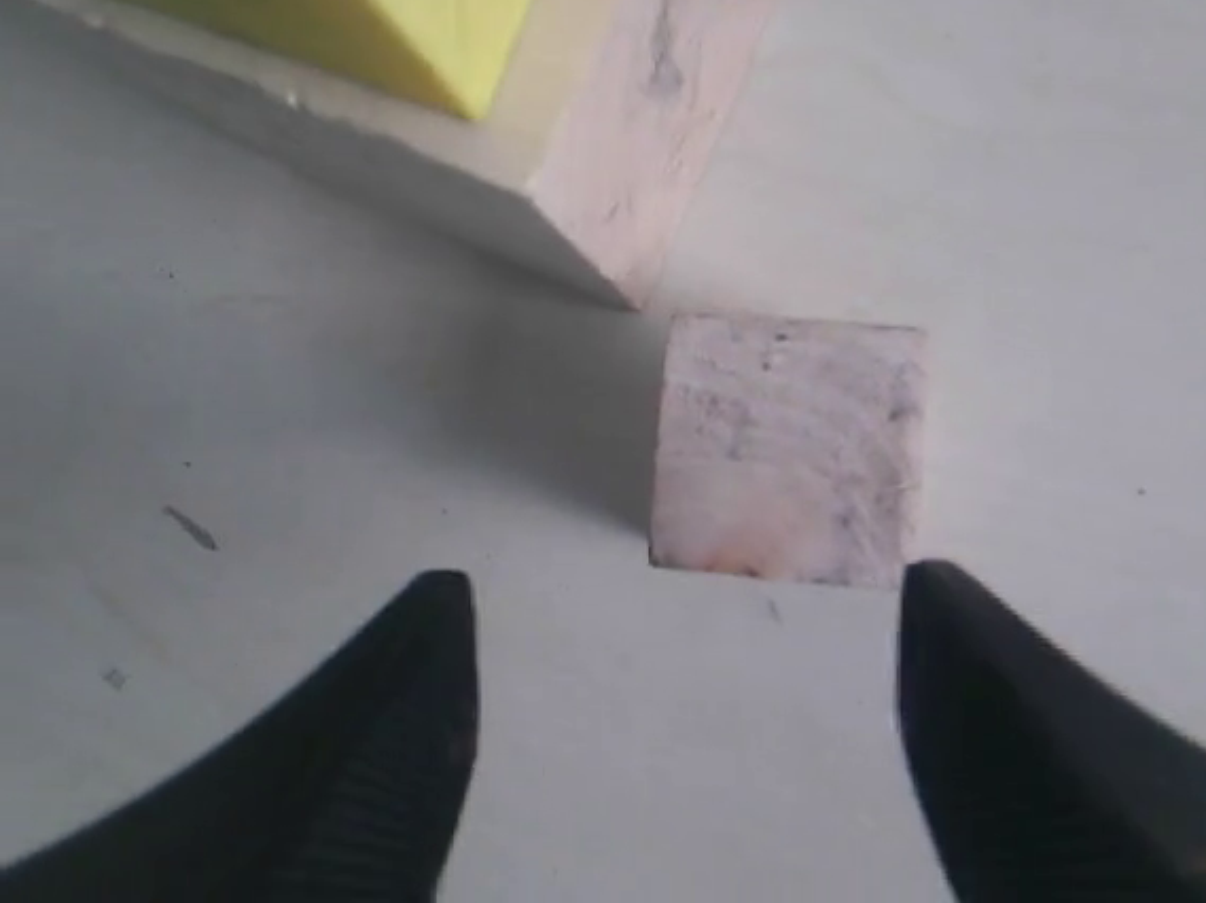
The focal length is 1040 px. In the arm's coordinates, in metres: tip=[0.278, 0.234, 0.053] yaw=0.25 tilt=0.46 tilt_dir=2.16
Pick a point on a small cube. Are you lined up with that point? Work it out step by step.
Small cube: pixel (789, 450)
Spot straight below the gripper: (717, 599)
Offset right in the image ≈ 0.010 m
Offset up in the image ≈ 0.022 m
Image right, in the arm's axes = (cos(yaw), sin(yaw)) = (cos(0.25), sin(0.25)) = (0.969, 0.247)
Image up, in the arm's axes = (-sin(yaw), cos(yaw)) = (-0.247, 0.969)
Move = offset right * image right + offset up * image up = 0.010 * (0.969, 0.247) + 0.022 * (-0.247, 0.969) = (0.004, 0.024) m
New position = tip + move = (0.278, 0.234) + (0.004, 0.024) = (0.282, 0.258) m
Distance to move = sqrt(0.004^2 + 0.024^2) = 0.024 m
Lined up (within 0.02 m)? 0.024 >= 0.02, so no
